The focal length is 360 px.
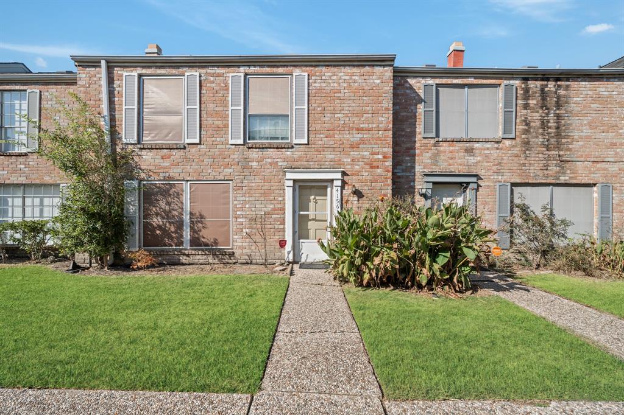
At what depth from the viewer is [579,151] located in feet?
31.8

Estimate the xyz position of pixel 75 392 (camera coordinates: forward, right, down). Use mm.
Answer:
(3059, -2022, 1585)

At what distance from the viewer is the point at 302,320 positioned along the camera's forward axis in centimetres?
498

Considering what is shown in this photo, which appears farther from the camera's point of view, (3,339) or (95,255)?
(95,255)

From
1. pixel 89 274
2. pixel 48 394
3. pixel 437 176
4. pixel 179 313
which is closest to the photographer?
pixel 48 394

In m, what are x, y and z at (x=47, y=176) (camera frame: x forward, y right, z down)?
(9.99, -7.37, -0.86)

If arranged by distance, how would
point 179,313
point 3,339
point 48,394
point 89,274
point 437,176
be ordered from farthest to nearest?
point 437,176 > point 89,274 > point 179,313 > point 3,339 > point 48,394

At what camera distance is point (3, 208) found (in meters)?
10.1

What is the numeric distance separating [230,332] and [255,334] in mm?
313

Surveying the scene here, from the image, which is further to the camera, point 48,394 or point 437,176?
point 437,176

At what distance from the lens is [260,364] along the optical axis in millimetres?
3566

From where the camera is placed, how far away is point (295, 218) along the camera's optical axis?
9180mm

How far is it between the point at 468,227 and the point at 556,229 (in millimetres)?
4999

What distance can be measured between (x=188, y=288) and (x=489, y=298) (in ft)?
17.6

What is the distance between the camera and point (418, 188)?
31.7ft

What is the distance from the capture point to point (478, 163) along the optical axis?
31.7 ft

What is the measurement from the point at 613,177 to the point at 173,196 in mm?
11725

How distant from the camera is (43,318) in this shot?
16.0ft

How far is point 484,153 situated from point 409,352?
24.5ft

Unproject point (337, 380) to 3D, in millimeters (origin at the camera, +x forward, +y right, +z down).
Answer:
(3322, 240, 1609)

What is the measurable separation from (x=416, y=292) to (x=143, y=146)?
7362 millimetres

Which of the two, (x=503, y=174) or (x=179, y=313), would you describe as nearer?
(x=179, y=313)

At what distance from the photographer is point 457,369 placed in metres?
3.48
